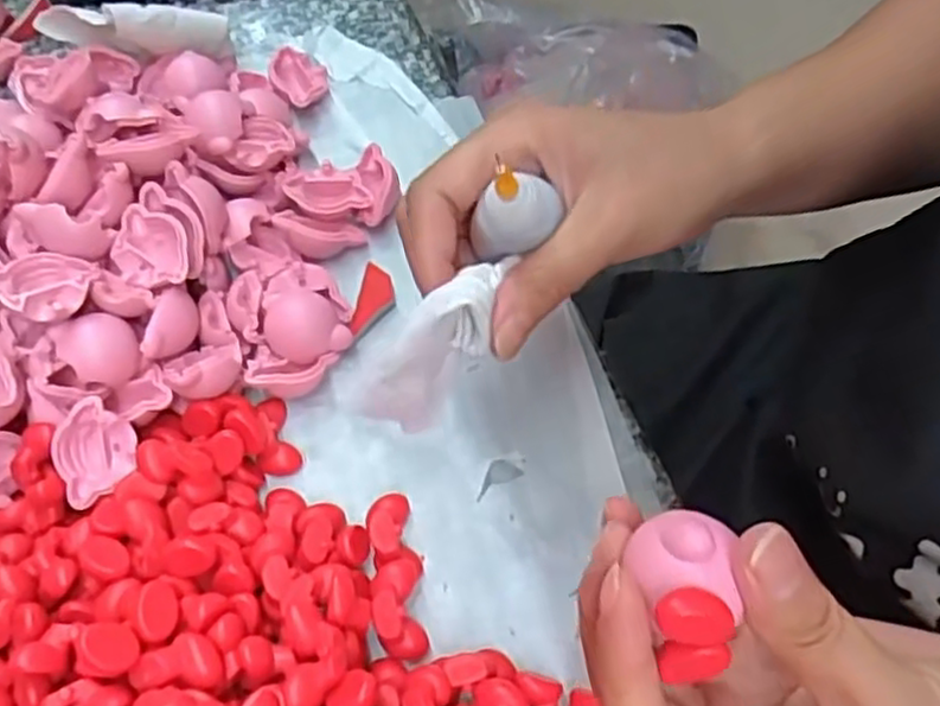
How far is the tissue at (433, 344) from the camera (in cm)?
25.0
